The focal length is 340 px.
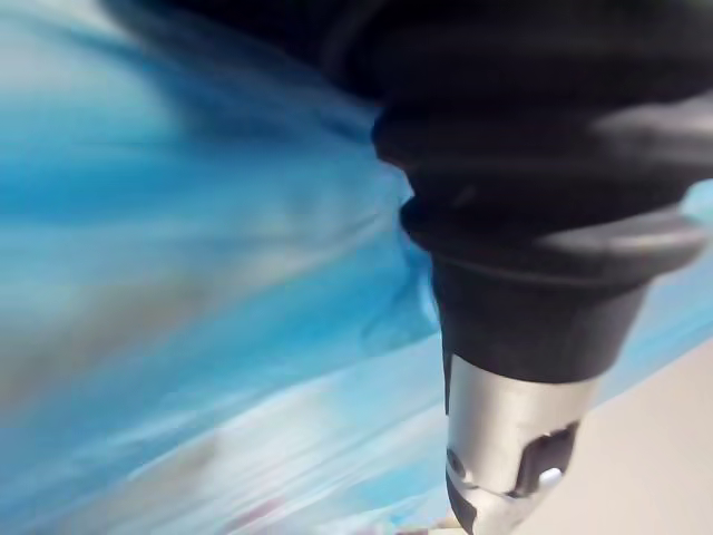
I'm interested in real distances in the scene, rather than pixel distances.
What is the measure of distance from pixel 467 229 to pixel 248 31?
2.96 inches

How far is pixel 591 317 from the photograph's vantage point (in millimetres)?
64

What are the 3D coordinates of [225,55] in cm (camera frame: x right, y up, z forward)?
(-3.8, 6.0, 9.2)

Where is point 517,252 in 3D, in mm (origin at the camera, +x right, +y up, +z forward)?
(26, 4, 58)

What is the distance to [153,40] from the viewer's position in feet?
0.274

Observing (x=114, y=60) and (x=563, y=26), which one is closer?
(x=563, y=26)

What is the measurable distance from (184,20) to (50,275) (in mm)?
84

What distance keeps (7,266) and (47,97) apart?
0.048 metres

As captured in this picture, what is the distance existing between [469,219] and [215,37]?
80 mm

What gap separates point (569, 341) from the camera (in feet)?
0.222

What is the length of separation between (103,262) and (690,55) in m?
0.148

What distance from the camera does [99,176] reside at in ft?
0.325

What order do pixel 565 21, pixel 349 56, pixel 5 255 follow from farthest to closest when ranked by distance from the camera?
1. pixel 5 255
2. pixel 349 56
3. pixel 565 21

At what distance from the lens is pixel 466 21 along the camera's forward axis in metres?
0.050

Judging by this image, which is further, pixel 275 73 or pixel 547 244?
pixel 275 73

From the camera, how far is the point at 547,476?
0.285 ft

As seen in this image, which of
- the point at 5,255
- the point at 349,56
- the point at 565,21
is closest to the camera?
the point at 565,21

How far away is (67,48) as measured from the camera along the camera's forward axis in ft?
0.254

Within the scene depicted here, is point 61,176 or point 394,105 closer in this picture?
point 394,105

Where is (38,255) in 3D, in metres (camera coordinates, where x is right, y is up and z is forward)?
(-0.095, 0.006, 0.098)

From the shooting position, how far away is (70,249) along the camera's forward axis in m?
0.104

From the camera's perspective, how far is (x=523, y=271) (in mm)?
60

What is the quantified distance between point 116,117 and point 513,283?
0.366 feet
